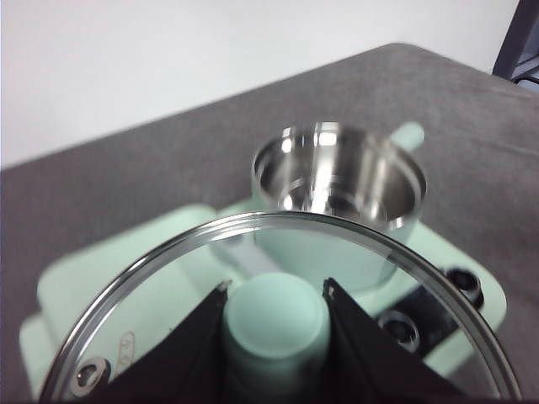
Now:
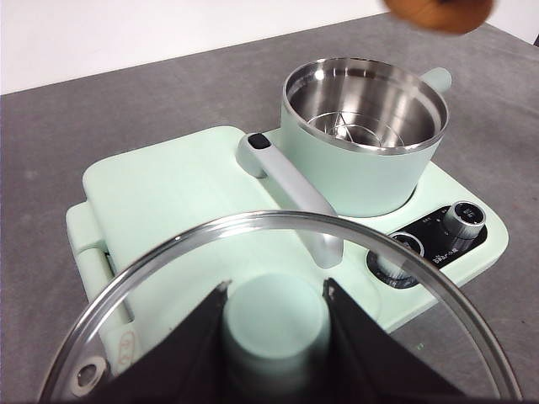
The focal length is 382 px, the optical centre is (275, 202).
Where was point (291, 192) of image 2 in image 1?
hidden
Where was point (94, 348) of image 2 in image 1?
moved
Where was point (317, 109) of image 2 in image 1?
[290, 178]
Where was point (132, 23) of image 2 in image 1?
[91, 96]
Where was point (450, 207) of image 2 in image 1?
[441, 274]
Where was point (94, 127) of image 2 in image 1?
[55, 211]
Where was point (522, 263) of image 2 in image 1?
[522, 319]
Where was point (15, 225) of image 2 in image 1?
out of view
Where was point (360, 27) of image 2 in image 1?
[325, 75]
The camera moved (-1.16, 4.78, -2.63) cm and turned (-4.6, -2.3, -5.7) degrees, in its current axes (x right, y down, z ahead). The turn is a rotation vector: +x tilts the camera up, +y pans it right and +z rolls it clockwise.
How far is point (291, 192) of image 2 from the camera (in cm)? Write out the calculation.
Match in image 1: hidden, so can't triangulate
Depth by eye ≈ 29.8 cm
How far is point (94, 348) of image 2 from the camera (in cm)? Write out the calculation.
Match in image 1: it moved, so can't triangulate
Depth by eye ≈ 14.7 cm
